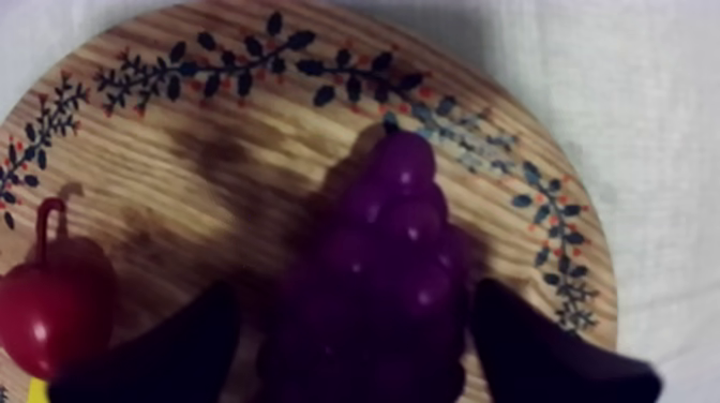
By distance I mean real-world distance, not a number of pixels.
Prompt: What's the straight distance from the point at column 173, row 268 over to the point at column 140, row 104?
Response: 5.8 cm

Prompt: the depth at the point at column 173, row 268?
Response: 13.5 cm

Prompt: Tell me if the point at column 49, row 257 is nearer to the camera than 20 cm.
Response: Yes

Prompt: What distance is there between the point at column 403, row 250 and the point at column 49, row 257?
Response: 11.8 cm

